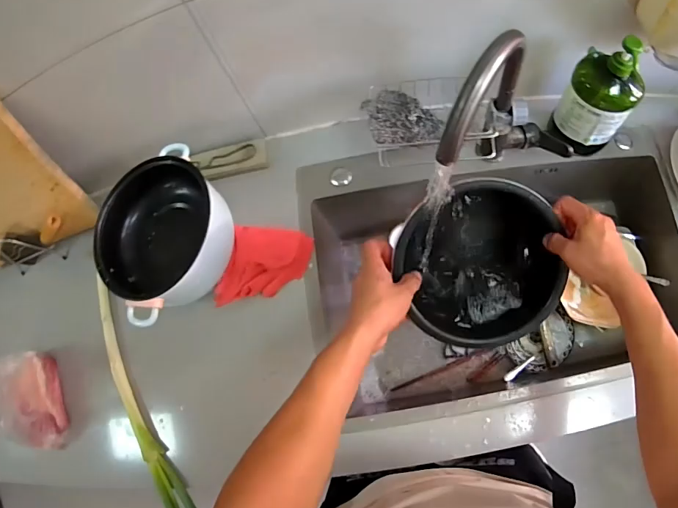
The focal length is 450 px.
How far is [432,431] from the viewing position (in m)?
0.628

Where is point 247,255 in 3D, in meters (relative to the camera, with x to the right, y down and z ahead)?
(-0.150, 0.001, 0.723)

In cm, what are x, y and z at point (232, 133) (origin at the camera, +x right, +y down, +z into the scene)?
(-19.1, -21.0, 75.4)

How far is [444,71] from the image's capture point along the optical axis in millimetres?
627

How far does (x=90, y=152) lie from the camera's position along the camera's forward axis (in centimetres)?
80.8

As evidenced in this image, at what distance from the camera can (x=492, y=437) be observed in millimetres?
613

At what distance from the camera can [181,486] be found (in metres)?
0.659

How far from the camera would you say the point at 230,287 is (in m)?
0.715

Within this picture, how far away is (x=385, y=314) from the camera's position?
19.50 inches

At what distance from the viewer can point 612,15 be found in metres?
0.518

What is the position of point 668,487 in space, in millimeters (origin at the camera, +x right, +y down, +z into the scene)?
(292, 211, 285)

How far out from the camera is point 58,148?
2.651 ft
